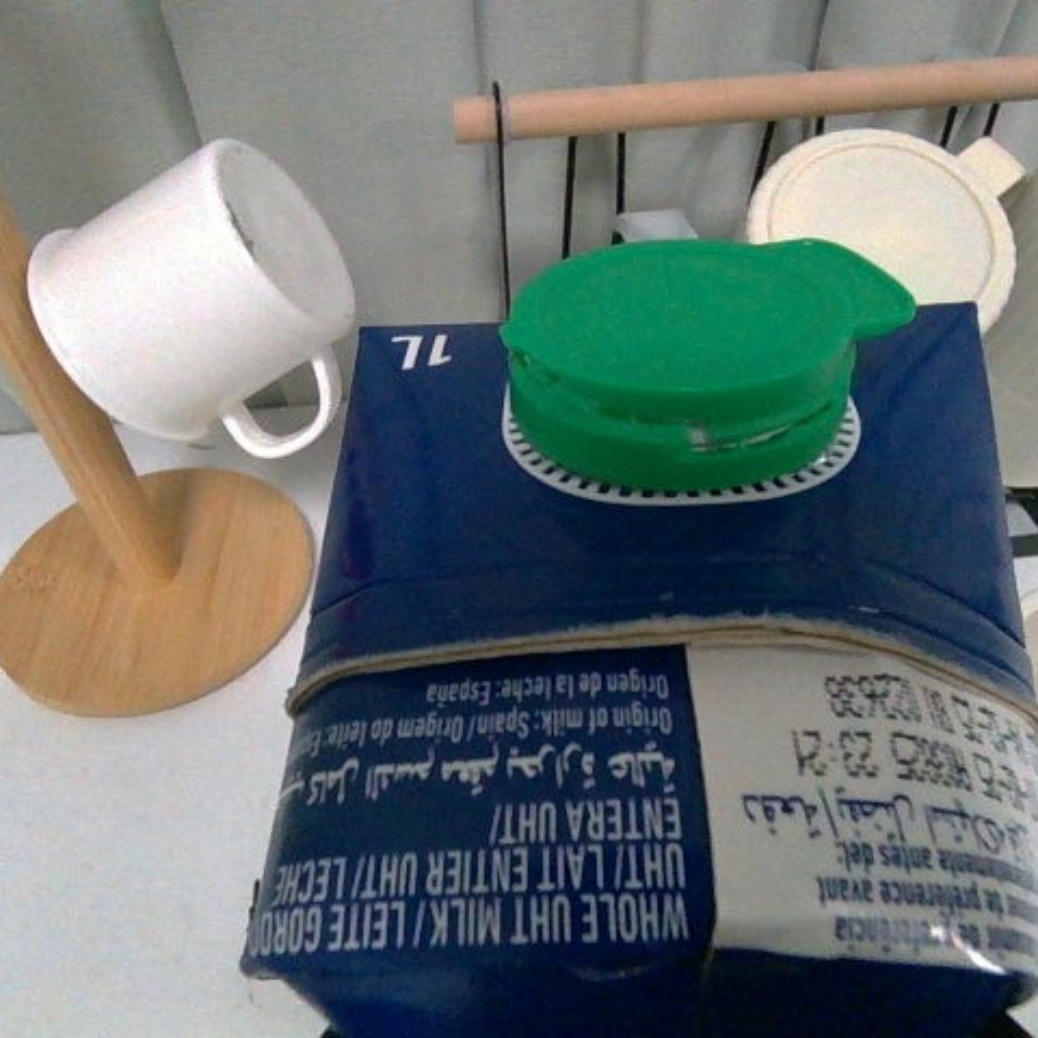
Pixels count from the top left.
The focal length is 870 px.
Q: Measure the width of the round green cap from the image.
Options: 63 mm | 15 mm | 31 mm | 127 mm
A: 31 mm
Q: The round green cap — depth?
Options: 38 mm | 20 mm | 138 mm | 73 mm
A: 73 mm
